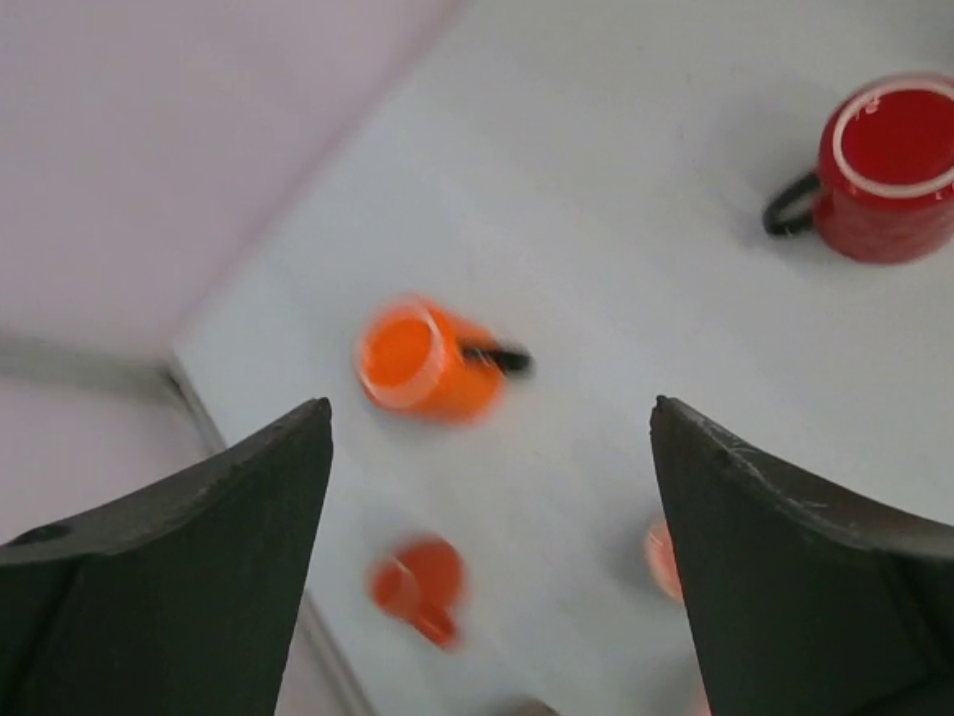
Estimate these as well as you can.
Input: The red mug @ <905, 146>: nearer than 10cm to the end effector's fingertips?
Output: nope
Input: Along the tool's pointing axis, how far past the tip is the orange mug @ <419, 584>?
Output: I'd say 2.6in.
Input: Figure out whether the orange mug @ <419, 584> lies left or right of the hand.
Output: The answer is left.
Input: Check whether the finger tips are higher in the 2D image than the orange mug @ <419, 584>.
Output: Yep.
